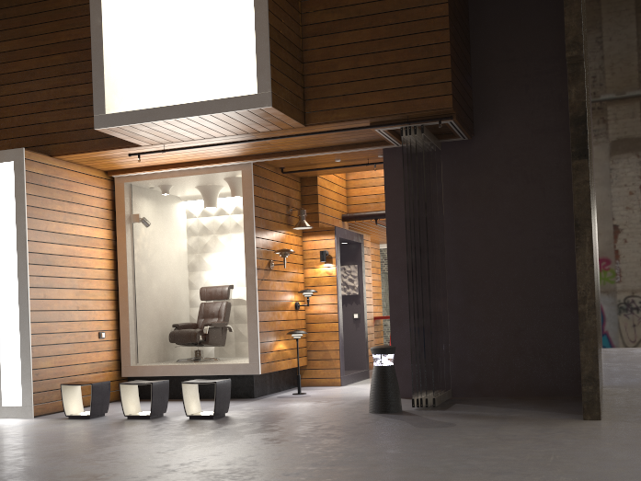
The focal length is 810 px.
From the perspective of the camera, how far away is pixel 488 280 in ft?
31.1

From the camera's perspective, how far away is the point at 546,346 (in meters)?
9.18

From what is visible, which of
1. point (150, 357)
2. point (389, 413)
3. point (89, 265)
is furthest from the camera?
point (150, 357)

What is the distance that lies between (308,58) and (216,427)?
4.01 metres

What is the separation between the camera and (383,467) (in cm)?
530

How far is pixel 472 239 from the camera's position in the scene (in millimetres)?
9569

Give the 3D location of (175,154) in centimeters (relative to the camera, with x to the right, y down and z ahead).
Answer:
(-177, -104, 1008)

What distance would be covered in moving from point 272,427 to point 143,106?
4013mm

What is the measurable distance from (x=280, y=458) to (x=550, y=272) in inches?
183

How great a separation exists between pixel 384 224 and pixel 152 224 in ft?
13.3

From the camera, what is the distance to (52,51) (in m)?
10.0

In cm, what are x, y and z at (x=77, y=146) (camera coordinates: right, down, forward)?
(-287, -110, 982)

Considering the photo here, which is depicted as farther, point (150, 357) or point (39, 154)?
point (150, 357)

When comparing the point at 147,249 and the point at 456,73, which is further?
the point at 147,249

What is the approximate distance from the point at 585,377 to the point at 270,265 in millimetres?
4750

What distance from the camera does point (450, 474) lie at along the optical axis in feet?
16.4

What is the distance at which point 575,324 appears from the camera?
29.9ft

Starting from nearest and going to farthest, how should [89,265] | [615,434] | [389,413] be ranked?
1. [615,434]
2. [389,413]
3. [89,265]

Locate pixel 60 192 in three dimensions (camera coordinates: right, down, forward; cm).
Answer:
(-316, -57, 1003)

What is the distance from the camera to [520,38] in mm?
9571

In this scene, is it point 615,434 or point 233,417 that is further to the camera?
point 233,417

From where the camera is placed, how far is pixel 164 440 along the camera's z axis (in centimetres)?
702

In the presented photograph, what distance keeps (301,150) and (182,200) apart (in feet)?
10.3
